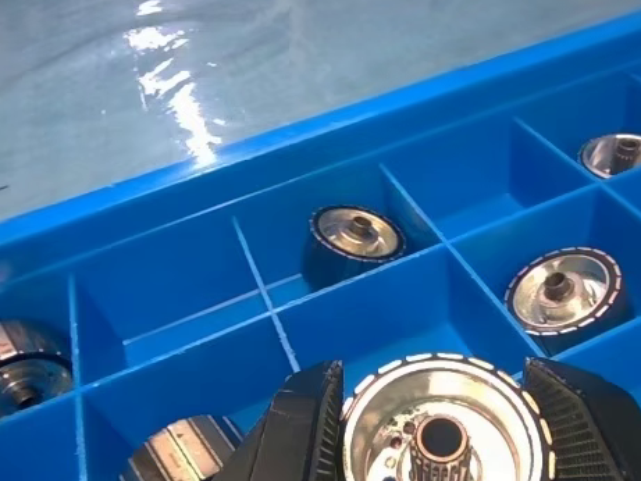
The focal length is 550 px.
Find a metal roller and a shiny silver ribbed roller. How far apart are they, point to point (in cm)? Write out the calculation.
Metal roller: at (355, 239), depth ≈ 18.7 cm
Shiny silver ribbed roller: at (448, 458), depth ≈ 8.4 cm
Gap across the image ≈ 5.1 cm
Depth gap = 18.7 - 8.4 = 10.3 cm
Straight-line distance = √(gap across the image² + depth gap²) = √(5.1² + 10.3²) = 11.5 cm
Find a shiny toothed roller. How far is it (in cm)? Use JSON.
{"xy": [163, 478], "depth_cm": 13.2}
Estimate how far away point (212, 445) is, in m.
0.139
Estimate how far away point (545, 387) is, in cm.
9.7
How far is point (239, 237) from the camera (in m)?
0.182
